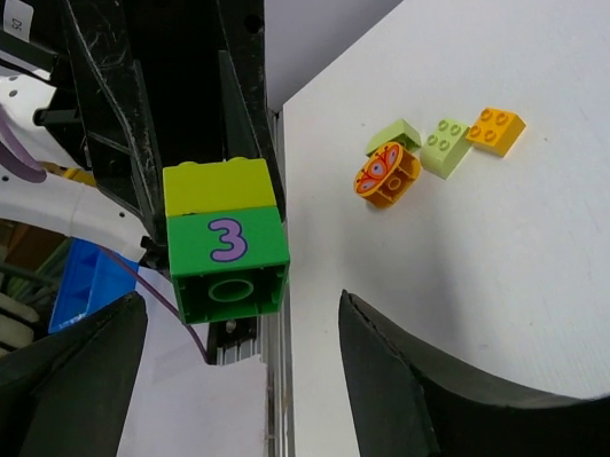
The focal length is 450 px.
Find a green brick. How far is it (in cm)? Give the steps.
Pixel: (221, 283)
Edge pixels: (171, 271), (290, 259)
Apparent span = √((290 - 171)² + (271 - 259)²) = 120 px
Real span ≈ 3.1 cm
Depth = focal length · real span / apparent span = 450 · 3.1 / 120 = 11.6 cm
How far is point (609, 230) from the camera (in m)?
0.30
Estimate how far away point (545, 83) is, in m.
0.37
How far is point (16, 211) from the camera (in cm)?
45.7
